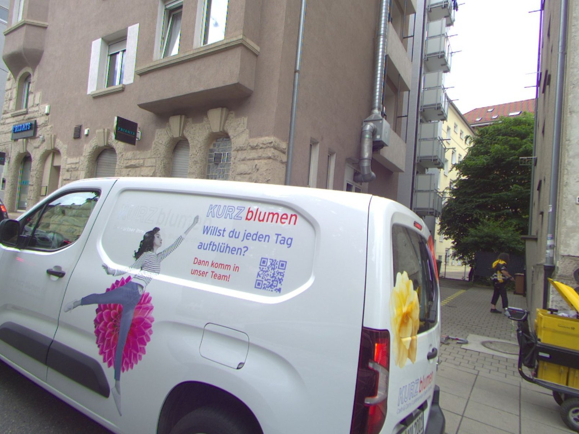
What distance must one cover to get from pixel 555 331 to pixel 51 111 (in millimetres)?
15982

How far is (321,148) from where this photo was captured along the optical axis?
9.39 m

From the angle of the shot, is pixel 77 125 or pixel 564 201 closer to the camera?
pixel 564 201

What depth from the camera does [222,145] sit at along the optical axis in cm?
877

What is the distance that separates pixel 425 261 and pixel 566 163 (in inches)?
166

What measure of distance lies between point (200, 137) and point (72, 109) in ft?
22.0

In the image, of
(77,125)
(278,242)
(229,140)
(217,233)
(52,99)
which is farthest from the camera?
(52,99)

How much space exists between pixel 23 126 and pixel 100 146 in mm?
5445

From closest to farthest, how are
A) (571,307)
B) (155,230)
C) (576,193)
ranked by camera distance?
(155,230) < (571,307) < (576,193)

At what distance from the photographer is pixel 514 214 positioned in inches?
904

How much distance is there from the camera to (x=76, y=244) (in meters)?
2.94

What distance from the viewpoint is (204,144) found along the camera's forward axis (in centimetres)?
894

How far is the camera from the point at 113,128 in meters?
11.2

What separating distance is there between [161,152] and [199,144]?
1.52 m

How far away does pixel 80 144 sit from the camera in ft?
39.8

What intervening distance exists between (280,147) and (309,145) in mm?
1239

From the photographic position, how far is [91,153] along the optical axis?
11.8m

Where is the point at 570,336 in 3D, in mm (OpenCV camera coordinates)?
(2948, 1208, 3671)

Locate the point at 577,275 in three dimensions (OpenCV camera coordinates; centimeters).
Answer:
(377, 73, 460)

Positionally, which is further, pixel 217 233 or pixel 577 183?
pixel 577 183

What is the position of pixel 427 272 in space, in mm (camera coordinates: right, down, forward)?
(806, 314, 2059)

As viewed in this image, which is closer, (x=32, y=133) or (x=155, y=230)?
(x=155, y=230)

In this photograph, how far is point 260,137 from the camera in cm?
790
